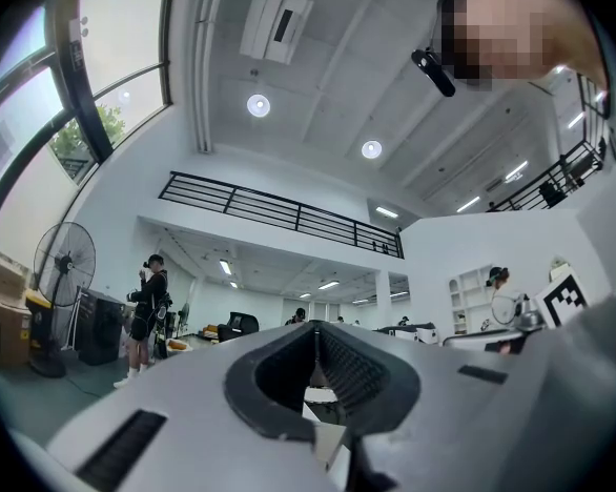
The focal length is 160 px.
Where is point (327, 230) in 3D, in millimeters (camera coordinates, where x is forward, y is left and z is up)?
(3702, -460, 361)

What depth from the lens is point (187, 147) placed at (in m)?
3.016

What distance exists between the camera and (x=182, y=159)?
3.000 m

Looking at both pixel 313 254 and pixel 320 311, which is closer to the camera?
pixel 313 254

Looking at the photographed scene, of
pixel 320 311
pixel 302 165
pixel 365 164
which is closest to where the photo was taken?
pixel 302 165

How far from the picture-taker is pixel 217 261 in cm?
449.0

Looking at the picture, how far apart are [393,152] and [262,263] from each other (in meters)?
5.402

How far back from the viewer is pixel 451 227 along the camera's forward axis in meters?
2.690

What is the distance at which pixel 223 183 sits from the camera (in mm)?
3101

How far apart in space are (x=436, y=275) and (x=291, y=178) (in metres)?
4.246

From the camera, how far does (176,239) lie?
11.461 feet

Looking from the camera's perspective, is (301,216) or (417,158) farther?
(417,158)

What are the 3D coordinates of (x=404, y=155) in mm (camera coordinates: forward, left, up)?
(4354, -3224, 3066)

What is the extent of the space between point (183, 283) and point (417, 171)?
364.43 inches

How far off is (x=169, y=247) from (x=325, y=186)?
4.597 m

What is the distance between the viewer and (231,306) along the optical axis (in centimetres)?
625.7

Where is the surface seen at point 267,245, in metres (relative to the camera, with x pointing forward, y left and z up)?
(2.841, 0.739, 0.008)

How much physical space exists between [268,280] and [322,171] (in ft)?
12.959

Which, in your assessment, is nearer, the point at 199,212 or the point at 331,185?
the point at 199,212

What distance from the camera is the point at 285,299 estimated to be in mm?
7169

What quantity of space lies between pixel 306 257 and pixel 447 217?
10.774 feet

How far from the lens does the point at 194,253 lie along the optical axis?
165.30 inches

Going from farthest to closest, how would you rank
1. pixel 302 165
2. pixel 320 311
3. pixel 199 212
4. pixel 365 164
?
pixel 320 311, pixel 365 164, pixel 302 165, pixel 199 212
